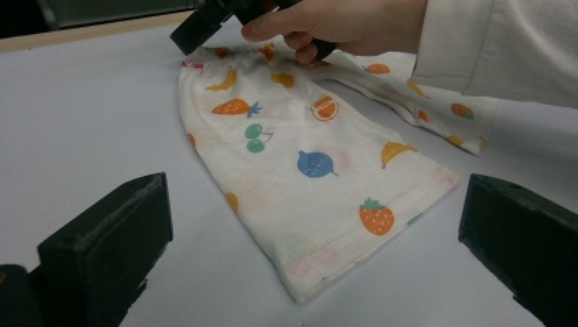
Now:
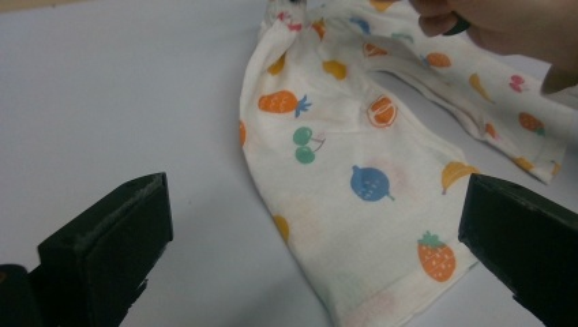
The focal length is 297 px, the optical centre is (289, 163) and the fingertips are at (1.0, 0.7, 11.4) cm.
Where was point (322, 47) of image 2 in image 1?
[270, 64]
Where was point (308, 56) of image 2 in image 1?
[258, 72]
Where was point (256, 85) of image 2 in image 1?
[211, 95]
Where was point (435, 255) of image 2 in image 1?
[375, 215]
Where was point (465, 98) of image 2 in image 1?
[401, 95]
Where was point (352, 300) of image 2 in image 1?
[295, 254]
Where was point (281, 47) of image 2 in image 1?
[231, 67]
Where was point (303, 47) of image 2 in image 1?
[252, 65]
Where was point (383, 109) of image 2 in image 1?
[325, 105]
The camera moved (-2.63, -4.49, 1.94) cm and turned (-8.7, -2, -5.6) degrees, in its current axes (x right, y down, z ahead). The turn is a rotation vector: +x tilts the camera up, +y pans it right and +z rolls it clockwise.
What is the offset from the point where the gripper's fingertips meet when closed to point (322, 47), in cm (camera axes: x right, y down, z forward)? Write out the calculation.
Same point in image 1: (270, 64)
Lens distortion: small
With the camera's turn undone = (270, 64) rotated by (8.7, 2, 5.6) degrees = (292, 10)
Disparity in y = 10 − 47 = -37 px
Pixels from centre = 10 − 163 = -153 px
Depth = (focal length × move down − pixels from centre × move ahead) ÷ disparity = (297 × (-4.49) − (-153) × 1.94) ÷ (-37) = (-1333.53 − (-296.82)) ÷ (-37) = -1036.71 ÷ (-37) = 28.0 cm
Right of the camera = (x − centre x) × depth ÷ focal length = (322 − 289) × 28.0 ÷ 297 = 3.1 cm
Down from the camera = (y − centre y) × depth ÷ focal length = (47 − 163) × 28.0 ÷ 297 = -10.9 cm
From the fingertips = (right, down, depth) − fingertips = (3.1, -10.9, 28.0) − (1.0, 0.7, 11.4) = (2.1, -11.6, 16.6) cm
Is that point where the fingertips would close? no
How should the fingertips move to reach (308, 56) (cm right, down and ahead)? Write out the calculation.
Same point in image 1: (258, 72)
Lens distortion: small
With the camera's turn undone = (258, 72) rotated by (8.7, 2, 5.6) degrees = (279, 18)
Disparity in y = 18 − 56 = -38 px
Pixels from centre = 18 − 163 = -145 px
Depth = (focal length × move down − pixels from centre × move ahead) ÷ disparity = (297 × (-4.49) − (-145) × 1.94) ÷ (-38) = (-1333.53 − (-281.3)) ÷ (-38) = -1052.23 ÷ (-38) = 27.7 cm
Right of the camera = (x − centre x) × depth ÷ focal length = (308 − 289) × 27.7 ÷ 297 = 1.8 cm
Down from the camera = (y − centre y) × depth ÷ focal length = (56 − 163) × 27.7 ÷ 297 = -10.0 cm
From the fingertips = (right, down, depth) − fingertips = (1.8, -10.0, 27.7) − (1.0, 0.7, 11.4) = (0.8, -10.7, 16.3) cm
Is that point where the fingertips would close? no
